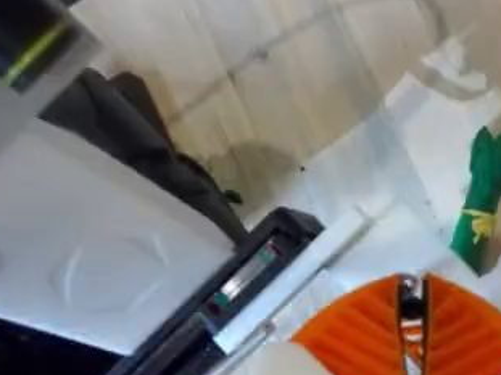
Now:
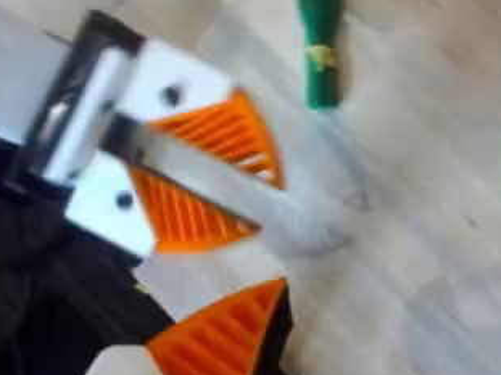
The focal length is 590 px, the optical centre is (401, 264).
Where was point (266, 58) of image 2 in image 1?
[409, 189]
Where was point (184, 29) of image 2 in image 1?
[323, 116]
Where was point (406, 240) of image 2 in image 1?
out of view
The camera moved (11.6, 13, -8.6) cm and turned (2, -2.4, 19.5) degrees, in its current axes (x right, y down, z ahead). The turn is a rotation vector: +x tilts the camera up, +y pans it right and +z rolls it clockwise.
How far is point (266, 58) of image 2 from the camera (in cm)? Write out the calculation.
Match in image 1: (409, 189)
Lens distortion: small
Without the rotation = (409, 189) rotated by (-2, 2.4, -19.5) degrees = (411, 207)
Parallax in y = 207 - 58 = 149 px
Pixels from centre = 207 - 264 = -57 px
Depth = (focal length · move down - pixels from centre · move ahead) / parallax = (590 · 13 - (-57) · (-8.6)) / 149 = (7670 - 490.2) / 149 = 7179.8 / 149 = 48.2 cm
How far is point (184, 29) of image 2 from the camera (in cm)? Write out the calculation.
Match in image 1: (323, 116)
Lens distortion: small
Without the rotation = (323, 116) rotated by (-2, 2.4, -19.5) degrees = (307, 168)
Parallax in y = 168 - 29 = 139 px
Pixels from centre = 168 - 264 = -96 px
Depth = (focal length · move down - pixels from centre · move ahead) / parallax = (590 · 13 - (-96) · (-8.6)) / 139 = (7670 - 825.6) / 139 = 6844.4 / 139 = 49.2 cm
